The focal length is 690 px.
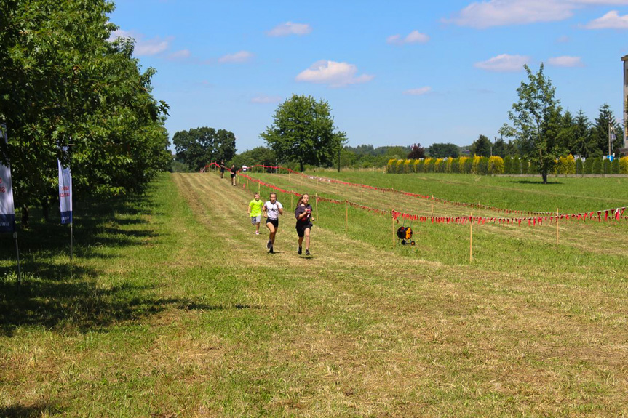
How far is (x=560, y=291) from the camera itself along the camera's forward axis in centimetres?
1332

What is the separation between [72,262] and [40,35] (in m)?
7.41

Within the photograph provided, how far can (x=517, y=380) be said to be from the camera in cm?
724

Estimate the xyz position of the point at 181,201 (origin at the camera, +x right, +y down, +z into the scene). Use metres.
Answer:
(-8.28, -0.45, 43.19)

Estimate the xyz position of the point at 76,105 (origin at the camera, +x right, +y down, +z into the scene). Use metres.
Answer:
(-3.94, -1.71, 11.45)

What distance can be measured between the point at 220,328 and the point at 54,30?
25.5ft

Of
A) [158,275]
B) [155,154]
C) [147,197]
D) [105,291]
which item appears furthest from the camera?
[147,197]

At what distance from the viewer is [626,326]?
9.98 metres

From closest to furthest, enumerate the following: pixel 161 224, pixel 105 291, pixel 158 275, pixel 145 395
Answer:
pixel 145 395 → pixel 105 291 → pixel 158 275 → pixel 161 224

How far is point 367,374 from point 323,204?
110ft

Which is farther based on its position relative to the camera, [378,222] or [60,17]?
[378,222]

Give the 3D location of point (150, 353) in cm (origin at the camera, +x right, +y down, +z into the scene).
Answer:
(-197, 174, 830)

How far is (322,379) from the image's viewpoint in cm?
730

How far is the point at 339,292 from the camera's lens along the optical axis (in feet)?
42.8

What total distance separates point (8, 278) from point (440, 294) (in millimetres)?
8485

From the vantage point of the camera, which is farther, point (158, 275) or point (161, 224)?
point (161, 224)

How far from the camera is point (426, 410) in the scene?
6.34 metres

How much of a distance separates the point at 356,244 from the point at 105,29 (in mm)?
14265

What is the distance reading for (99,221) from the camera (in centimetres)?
2983

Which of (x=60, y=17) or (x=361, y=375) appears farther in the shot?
(x=60, y=17)

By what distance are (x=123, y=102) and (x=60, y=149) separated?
1.66m

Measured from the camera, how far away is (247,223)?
105ft

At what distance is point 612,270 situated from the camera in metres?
16.9
